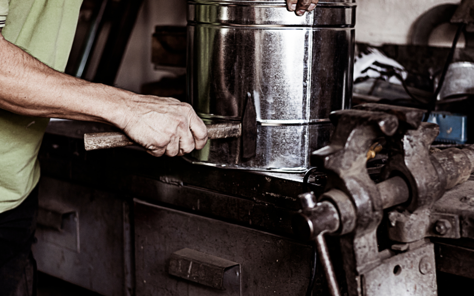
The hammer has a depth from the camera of 1.27 meters.
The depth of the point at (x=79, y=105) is 1.24 meters.
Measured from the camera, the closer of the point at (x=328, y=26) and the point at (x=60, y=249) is the point at (x=328, y=26).
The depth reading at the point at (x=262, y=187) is 1.37 meters.
